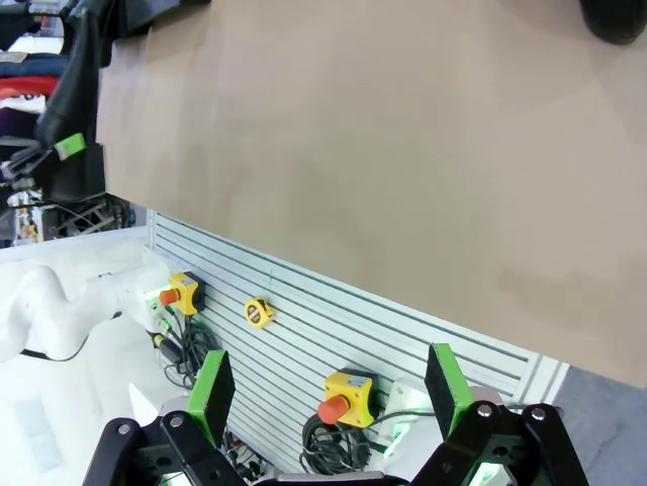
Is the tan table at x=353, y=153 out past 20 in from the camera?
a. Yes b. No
b. No

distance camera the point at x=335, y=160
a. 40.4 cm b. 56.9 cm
a. 40.4 cm

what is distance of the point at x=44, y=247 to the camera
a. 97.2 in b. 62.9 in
b. 62.9 in

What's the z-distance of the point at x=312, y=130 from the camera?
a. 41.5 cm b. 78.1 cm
a. 41.5 cm

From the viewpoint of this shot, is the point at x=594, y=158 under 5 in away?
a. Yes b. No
b. No

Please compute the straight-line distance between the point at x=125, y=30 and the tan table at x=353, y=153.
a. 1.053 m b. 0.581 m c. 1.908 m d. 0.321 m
b. 0.581 m

